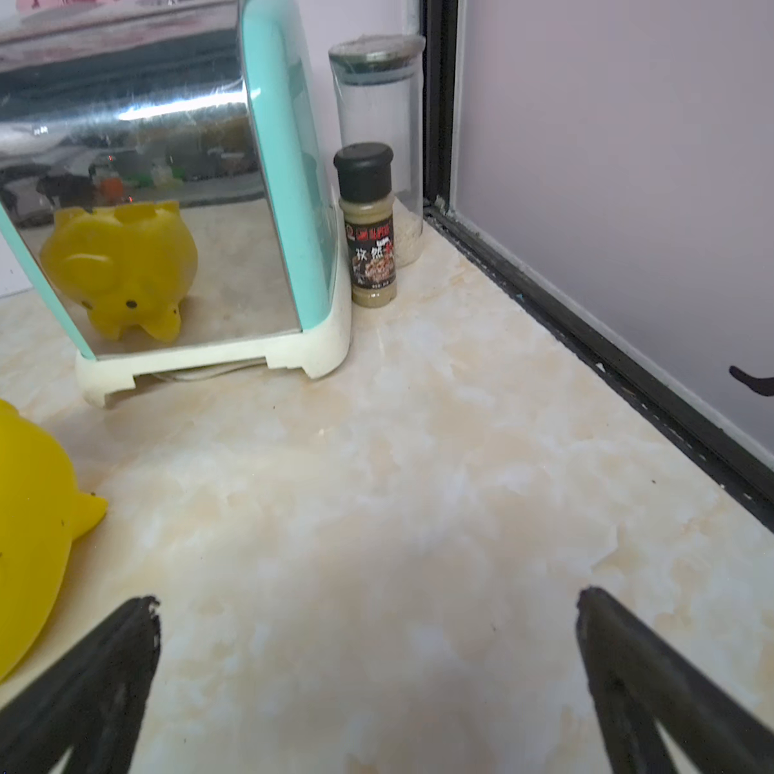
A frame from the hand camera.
Input: How far apart are the jaw tips and the spice bottle at (x=367, y=229)? Tell me briefly.
Output: Approximately 26.6 centimetres.
